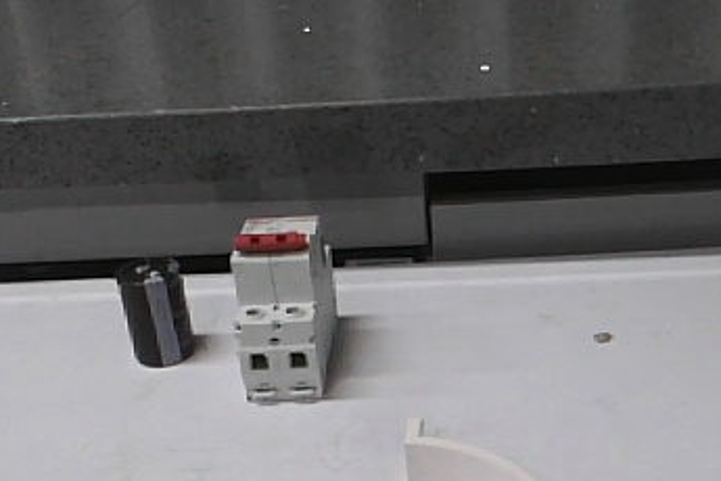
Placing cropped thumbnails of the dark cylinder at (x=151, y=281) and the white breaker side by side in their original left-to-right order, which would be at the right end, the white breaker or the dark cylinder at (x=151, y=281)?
the white breaker

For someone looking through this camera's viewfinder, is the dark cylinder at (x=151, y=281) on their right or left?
left

